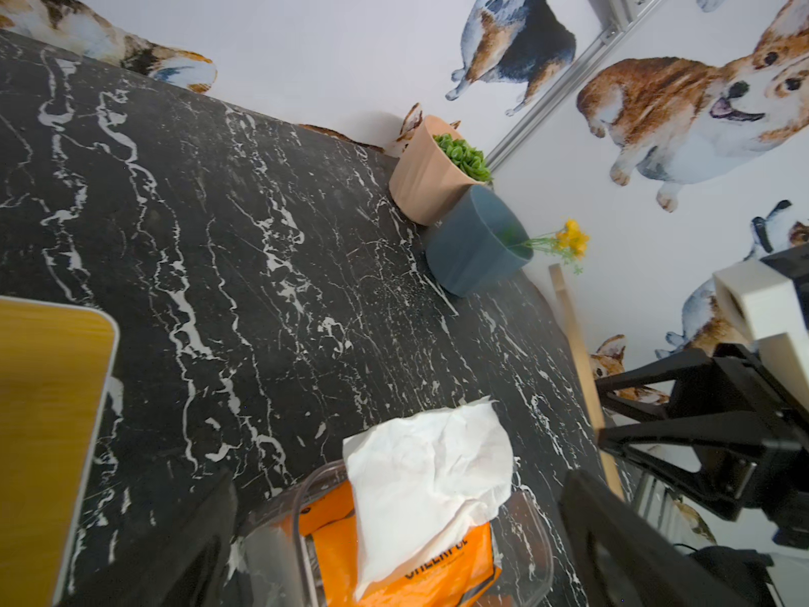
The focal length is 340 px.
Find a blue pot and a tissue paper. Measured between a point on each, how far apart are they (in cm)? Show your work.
Blue pot: at (473, 251), depth ~ 47.4 cm
Tissue paper: at (430, 464), depth ~ 21.1 cm
Difference in the image plane ~ 17.7 cm
Depth difference = 47.4 - 21.1 = 26.3 cm
Straight-line distance = sqrt(difference in the image plane**2 + depth difference**2) = sqrt(17.7**2 + 26.3**2) = 31.7 cm
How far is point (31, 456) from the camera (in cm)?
12.3
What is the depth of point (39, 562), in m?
0.112
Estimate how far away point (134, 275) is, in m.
0.267
